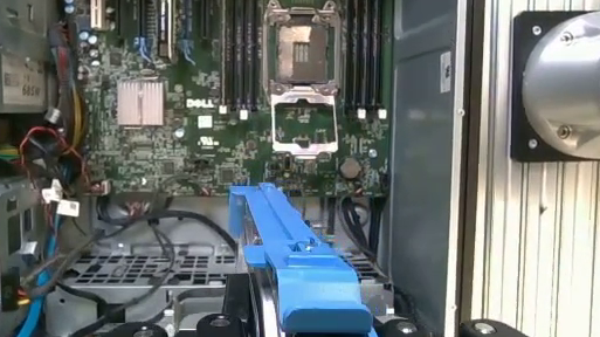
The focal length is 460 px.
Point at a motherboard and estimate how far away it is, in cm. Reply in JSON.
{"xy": [229, 21], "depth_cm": 44.6}
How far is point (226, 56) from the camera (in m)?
0.449
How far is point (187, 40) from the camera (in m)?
0.445
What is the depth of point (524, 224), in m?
0.505
